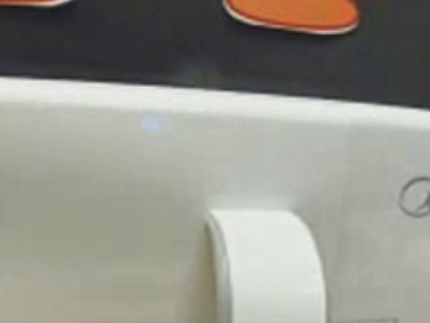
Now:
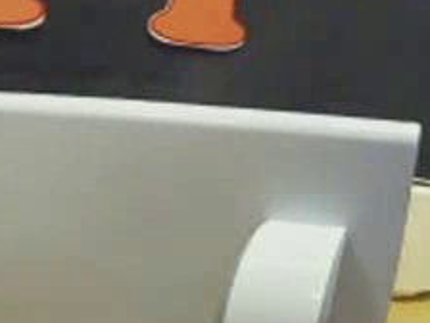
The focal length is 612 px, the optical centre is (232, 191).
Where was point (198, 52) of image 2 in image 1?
[295, 37]
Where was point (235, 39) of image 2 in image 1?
[344, 20]
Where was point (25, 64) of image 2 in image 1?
[60, 51]
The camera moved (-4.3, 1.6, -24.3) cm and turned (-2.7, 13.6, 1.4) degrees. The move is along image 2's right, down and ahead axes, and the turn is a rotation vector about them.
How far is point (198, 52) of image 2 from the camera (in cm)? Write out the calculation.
Same point in image 1: (295, 37)
Lens distortion: too large to triangulate
Estimated depth ≈ 83.3 cm
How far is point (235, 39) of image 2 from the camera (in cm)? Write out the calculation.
Same point in image 1: (344, 20)
Lens distortion: too large to triangulate
Estimated depth ≈ 84.6 cm
